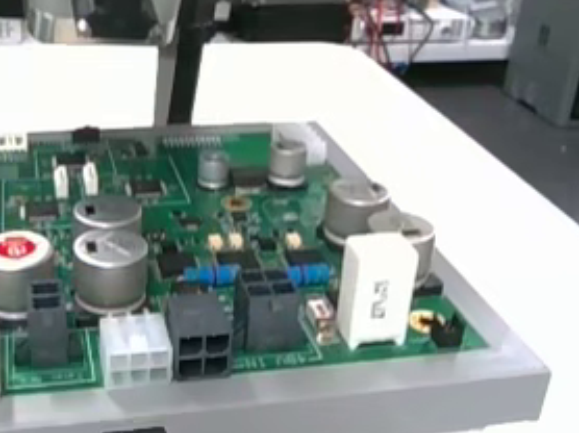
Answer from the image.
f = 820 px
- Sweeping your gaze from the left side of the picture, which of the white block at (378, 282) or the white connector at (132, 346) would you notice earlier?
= the white connector
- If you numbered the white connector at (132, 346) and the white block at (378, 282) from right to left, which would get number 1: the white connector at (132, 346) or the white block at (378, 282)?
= the white block
